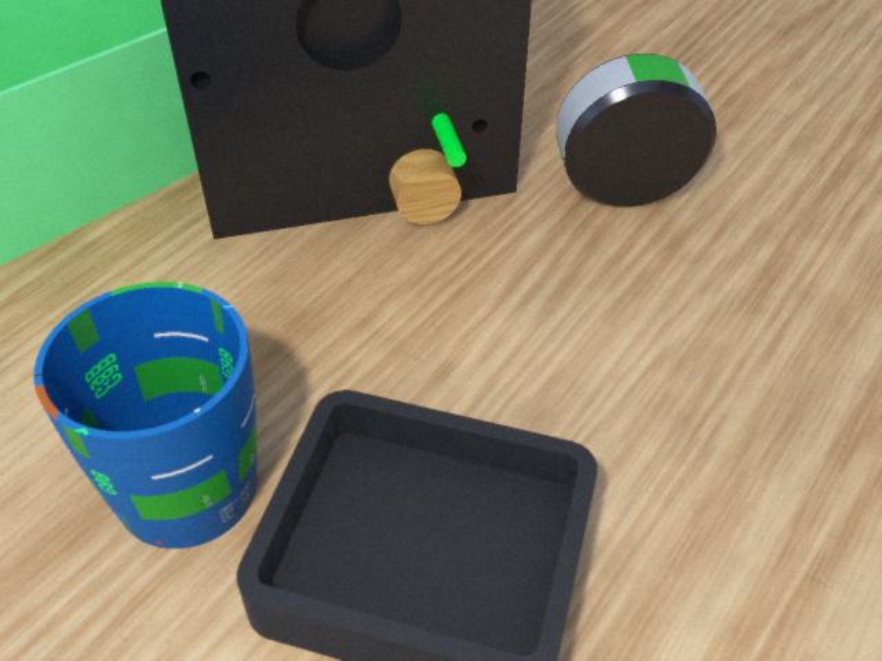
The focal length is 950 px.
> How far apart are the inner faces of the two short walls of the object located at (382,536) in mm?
110
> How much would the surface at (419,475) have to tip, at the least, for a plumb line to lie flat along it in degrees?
90
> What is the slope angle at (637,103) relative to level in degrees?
90
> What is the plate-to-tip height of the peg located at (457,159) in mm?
35
